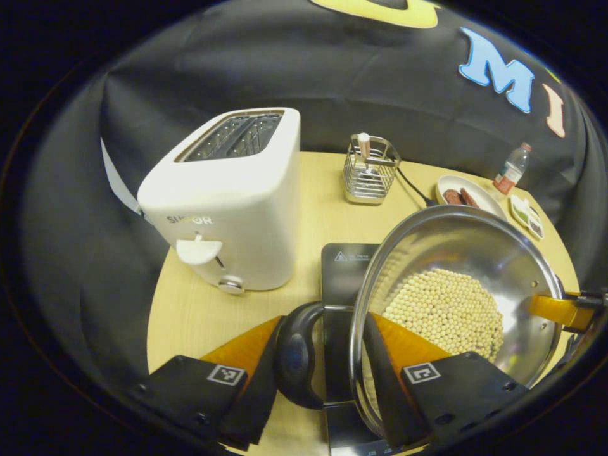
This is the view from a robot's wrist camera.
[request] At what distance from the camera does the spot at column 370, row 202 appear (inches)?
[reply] About 13.2 in.
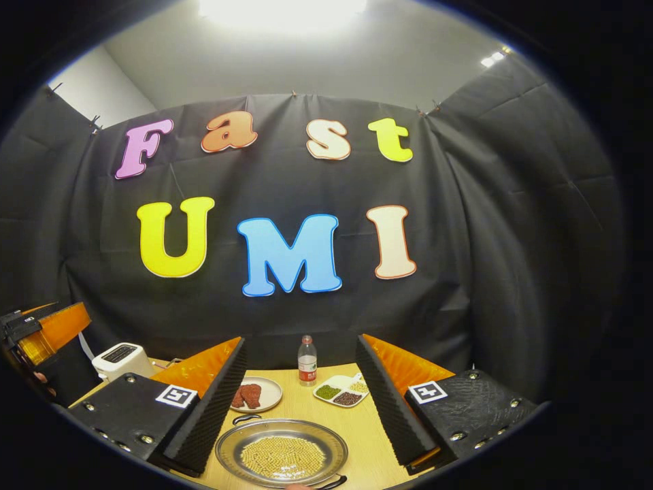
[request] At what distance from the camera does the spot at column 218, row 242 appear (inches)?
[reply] About 26.5 in.
